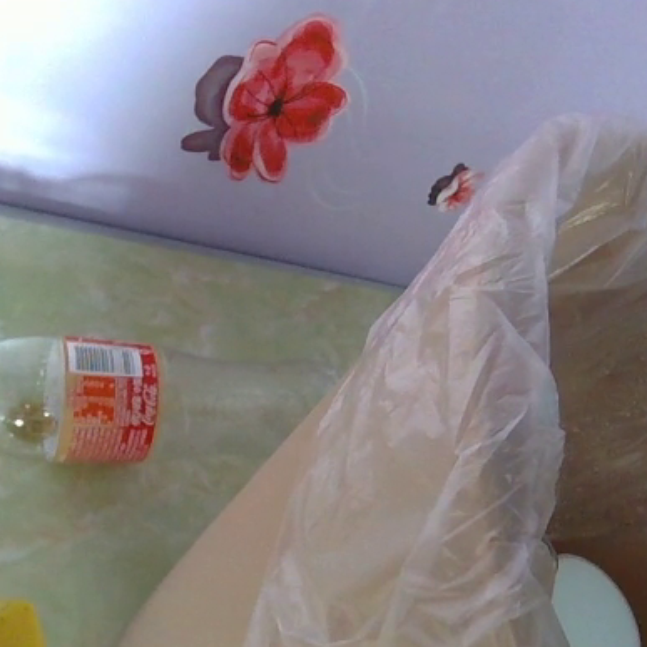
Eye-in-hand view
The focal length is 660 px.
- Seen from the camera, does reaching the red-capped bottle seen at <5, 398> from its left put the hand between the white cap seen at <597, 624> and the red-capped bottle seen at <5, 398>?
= no
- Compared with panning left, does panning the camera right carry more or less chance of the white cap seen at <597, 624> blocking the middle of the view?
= more
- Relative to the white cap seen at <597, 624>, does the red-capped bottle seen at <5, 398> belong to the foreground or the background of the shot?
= the background
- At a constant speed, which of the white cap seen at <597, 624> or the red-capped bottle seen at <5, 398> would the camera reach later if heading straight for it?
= the red-capped bottle
